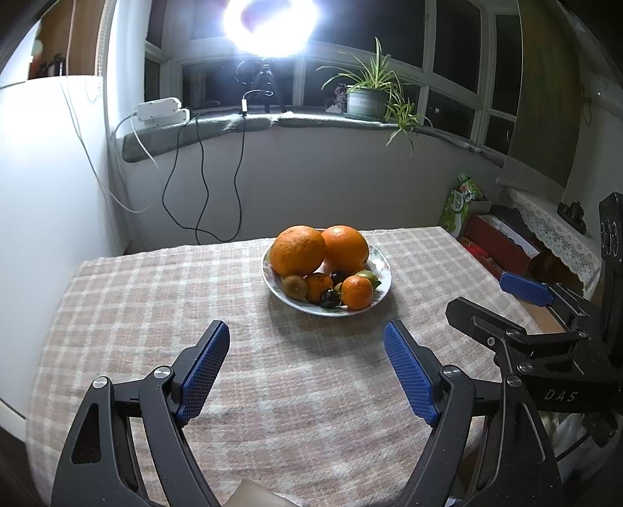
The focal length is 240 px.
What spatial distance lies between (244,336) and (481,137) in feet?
7.546

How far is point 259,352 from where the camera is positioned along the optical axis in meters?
0.245

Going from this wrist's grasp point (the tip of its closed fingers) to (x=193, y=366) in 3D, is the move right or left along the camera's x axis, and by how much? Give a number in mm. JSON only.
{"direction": "left", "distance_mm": 43}

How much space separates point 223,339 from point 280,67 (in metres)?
1.432

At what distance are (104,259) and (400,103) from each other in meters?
0.797

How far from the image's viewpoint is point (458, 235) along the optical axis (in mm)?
830

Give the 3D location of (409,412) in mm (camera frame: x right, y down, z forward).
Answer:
(102, 153, 188)

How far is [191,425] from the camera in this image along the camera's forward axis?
164 millimetres

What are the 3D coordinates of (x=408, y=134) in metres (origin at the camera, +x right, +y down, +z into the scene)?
(0.326, -0.403, 0.649)

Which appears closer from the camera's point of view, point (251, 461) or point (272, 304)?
point (251, 461)

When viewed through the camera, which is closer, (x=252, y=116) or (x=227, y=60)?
(x=252, y=116)

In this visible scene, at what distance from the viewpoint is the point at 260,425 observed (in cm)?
17.6

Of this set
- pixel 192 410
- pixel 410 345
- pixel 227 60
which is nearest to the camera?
pixel 192 410

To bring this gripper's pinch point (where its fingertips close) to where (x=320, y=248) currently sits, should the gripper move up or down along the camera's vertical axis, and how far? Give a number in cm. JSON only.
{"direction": "up", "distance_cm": 4.8}

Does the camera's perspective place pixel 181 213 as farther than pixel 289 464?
Yes

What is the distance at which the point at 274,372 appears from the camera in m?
0.227

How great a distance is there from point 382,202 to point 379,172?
0.115 metres

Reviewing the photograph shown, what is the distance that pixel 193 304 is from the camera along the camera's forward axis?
0.950ft

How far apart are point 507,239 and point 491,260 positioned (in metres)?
0.107

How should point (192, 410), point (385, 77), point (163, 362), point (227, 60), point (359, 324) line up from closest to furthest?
point (192, 410)
point (163, 362)
point (359, 324)
point (385, 77)
point (227, 60)

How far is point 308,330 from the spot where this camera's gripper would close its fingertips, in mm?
152

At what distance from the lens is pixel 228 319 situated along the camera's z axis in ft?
0.907

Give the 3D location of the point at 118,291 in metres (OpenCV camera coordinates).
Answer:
(-0.291, 0.049, 0.283)

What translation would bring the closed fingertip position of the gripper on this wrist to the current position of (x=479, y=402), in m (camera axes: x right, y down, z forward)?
(0.062, 0.016, -0.073)

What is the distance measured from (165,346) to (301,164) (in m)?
0.563

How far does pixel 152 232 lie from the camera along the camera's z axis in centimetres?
60.6

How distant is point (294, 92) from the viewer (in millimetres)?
1110
